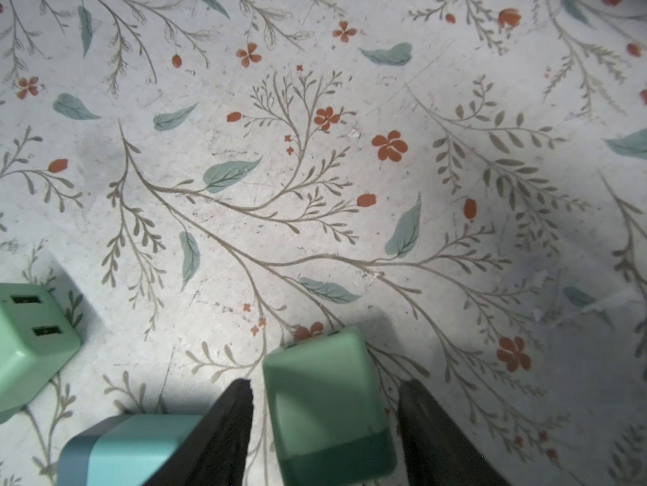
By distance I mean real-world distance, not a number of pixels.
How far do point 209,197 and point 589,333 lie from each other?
0.186m

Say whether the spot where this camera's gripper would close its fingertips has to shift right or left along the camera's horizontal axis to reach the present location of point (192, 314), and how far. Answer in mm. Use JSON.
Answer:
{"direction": "left", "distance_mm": 66}

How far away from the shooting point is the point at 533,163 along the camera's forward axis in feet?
0.423

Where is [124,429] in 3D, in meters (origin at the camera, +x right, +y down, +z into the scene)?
(-0.079, 0.069, 0.110)

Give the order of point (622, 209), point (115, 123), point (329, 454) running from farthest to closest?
point (115, 123)
point (622, 209)
point (329, 454)

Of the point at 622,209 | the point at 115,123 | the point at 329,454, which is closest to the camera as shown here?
the point at 329,454

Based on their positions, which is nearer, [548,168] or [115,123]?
[548,168]

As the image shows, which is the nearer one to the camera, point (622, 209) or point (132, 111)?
point (622, 209)

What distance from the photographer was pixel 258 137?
0.144 metres

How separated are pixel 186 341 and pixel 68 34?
7.39 inches

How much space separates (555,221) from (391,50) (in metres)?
0.115

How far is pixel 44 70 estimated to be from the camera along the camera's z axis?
163 millimetres

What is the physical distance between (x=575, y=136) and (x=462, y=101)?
5.6 cm

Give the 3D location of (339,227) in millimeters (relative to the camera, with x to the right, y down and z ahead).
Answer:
(8, -7, 133)

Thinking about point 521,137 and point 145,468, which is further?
point 521,137

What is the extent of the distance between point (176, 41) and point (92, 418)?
0.188 metres

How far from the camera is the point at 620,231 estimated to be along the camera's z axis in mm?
121

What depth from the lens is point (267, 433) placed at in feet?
0.398

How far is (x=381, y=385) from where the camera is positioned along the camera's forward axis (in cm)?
12.1

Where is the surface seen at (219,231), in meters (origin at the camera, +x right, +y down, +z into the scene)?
(-0.052, -0.005, 0.138)

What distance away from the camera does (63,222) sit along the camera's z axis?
146 millimetres

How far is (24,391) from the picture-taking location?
0.123m

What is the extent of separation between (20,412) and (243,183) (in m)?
0.146

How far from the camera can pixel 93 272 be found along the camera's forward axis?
5.54 inches

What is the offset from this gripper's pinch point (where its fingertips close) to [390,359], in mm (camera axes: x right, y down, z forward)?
(27, -1, 26)

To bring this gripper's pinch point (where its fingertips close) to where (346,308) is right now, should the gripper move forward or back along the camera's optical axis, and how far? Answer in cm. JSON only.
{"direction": "forward", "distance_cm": 3.1}

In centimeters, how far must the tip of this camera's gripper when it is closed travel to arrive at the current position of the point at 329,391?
0.2
